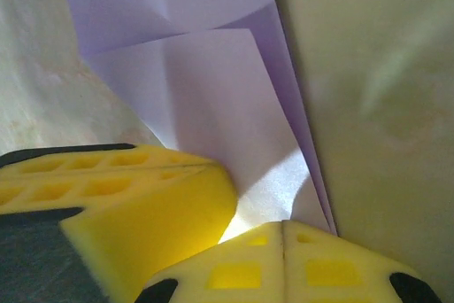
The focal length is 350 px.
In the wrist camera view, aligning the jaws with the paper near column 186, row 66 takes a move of 27 mm to the left and 41 mm up.
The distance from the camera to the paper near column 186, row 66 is 95 mm.
